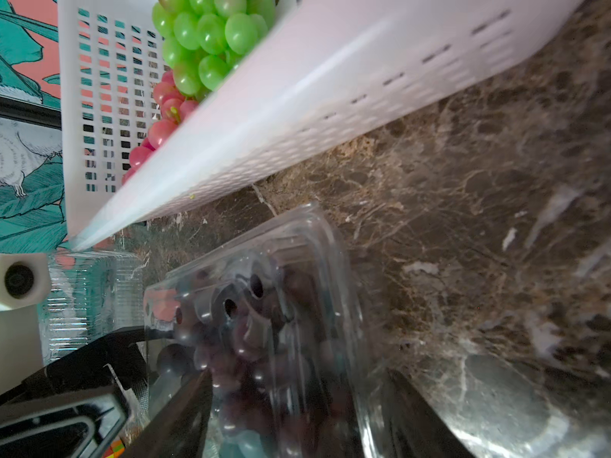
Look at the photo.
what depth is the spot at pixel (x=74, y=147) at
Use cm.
21.6 centimetres

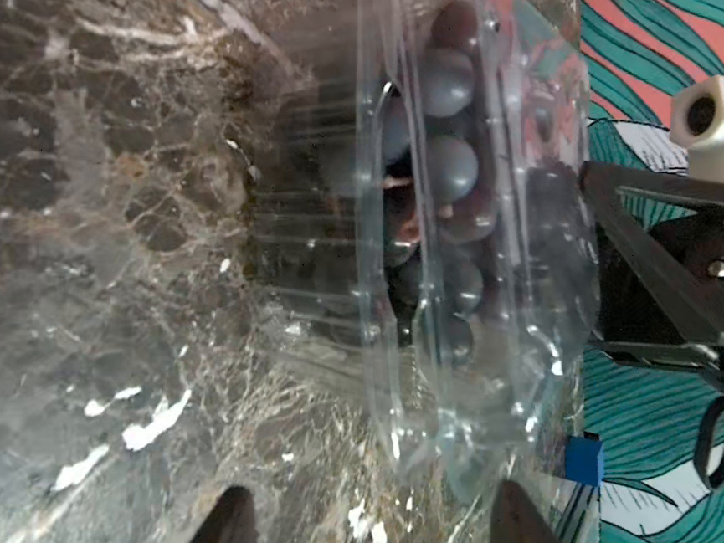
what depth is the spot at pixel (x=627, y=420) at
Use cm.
69.9 centimetres

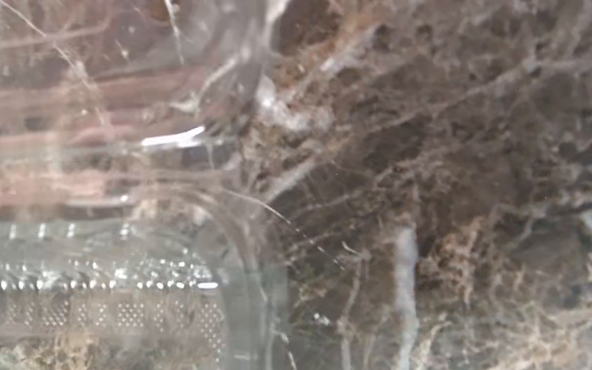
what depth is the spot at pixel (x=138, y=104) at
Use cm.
17.3 centimetres

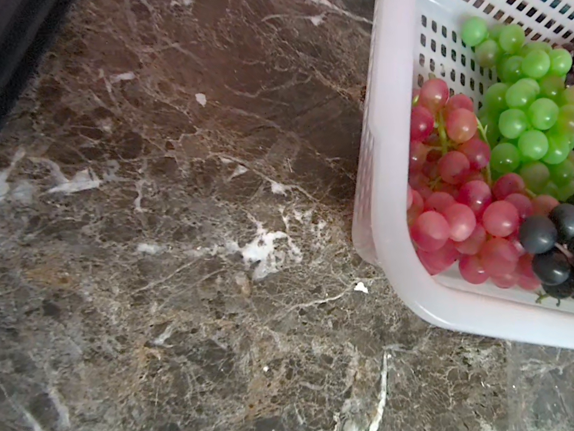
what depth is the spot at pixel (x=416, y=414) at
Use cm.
23.8 centimetres

